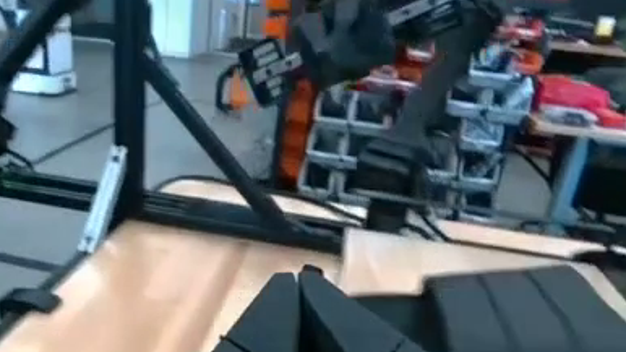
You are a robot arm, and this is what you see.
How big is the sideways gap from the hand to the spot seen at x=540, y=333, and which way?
4 inches right.
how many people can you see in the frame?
None visible.
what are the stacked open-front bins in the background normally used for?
They're normally used for storing and sorting small parts or supplies.
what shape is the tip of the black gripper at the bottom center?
It narrows to a wedge-like point at the top.
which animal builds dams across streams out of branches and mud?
Beavers build dams out of branches and mud.
